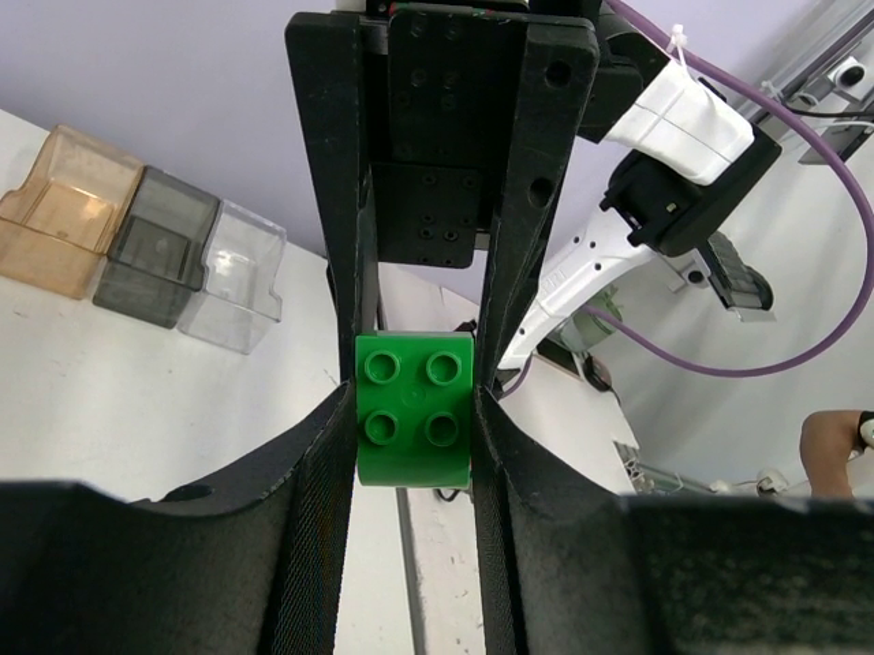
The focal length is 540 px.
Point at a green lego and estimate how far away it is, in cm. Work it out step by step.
Location: (414, 399)
Opposite edges: (415, 335), (415, 486)
Apparent size = 486 - 335 = 151 px
True size ≈ 4.3 cm
Distance = focal length × true size / apparent size = 540 × 4.3 / 151 = 15.4 cm
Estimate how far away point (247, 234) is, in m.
0.635
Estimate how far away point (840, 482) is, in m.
0.863
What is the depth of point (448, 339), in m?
0.143
